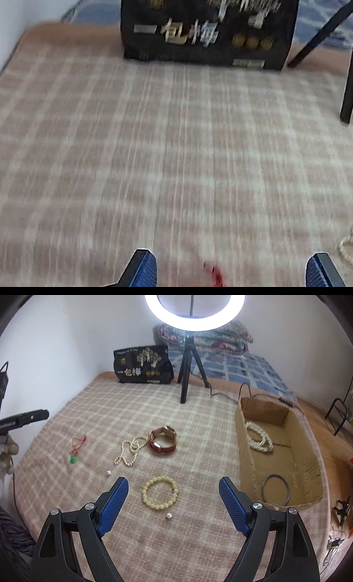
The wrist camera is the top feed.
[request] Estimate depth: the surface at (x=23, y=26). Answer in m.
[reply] About 0.474 meters from the camera.
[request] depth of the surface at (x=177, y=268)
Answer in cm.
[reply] That's 23.7 centimeters.
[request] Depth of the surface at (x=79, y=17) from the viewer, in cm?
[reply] Looks like 61.6 centimeters.
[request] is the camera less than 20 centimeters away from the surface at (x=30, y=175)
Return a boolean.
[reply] false
